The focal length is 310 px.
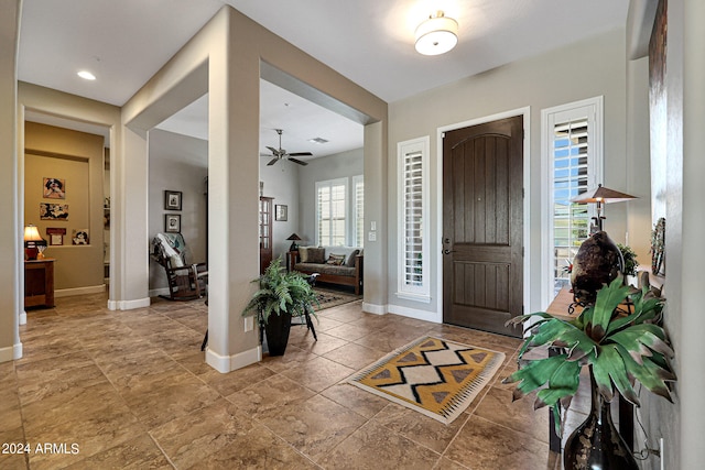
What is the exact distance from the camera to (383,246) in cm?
437

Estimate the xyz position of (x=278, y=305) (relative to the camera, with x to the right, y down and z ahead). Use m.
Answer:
(-0.64, 0.60, 2.65)

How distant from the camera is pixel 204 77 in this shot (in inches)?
121

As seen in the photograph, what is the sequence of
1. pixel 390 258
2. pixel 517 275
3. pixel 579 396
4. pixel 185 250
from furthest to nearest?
pixel 185 250 → pixel 390 258 → pixel 517 275 → pixel 579 396

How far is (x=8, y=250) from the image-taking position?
107 inches

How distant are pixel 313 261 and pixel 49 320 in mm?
4385

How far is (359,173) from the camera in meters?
7.42

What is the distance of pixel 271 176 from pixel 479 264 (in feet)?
19.1

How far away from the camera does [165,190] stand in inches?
233

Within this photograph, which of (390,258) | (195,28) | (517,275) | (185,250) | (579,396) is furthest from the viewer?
(185,250)

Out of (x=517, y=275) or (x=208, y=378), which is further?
(x=517, y=275)

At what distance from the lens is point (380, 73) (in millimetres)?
3641

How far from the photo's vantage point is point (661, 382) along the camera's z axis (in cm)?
85

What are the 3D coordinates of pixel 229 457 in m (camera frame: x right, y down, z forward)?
(-0.62, 1.13, 1.57)

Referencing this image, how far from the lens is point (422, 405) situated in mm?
2041

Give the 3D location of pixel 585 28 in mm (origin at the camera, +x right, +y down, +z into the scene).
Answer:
(2108, -1874, 2809)

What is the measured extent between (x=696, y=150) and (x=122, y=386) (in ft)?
10.7

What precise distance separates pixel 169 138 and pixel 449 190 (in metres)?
5.37

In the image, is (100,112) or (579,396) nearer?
(579,396)

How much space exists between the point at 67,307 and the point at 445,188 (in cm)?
572

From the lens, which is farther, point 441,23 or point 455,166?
point 455,166

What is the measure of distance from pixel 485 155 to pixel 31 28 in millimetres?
4669

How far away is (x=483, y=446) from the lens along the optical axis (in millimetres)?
1654
